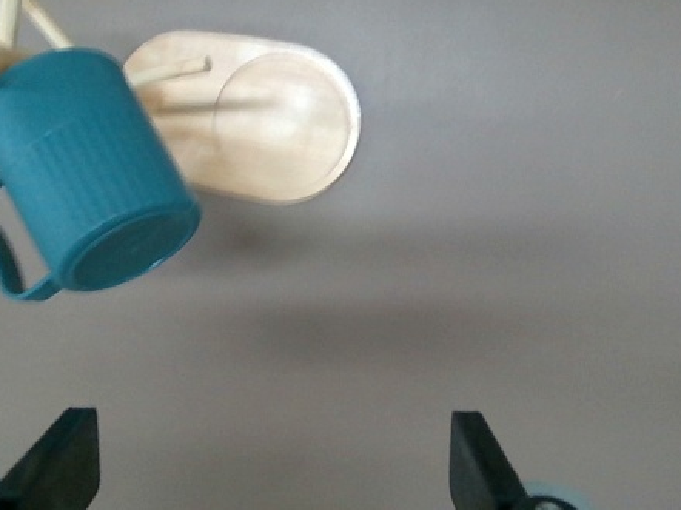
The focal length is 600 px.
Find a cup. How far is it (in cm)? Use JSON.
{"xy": [102, 197], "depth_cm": 26.7}
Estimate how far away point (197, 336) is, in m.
0.549
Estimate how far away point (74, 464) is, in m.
0.136
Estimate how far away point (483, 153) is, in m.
0.517
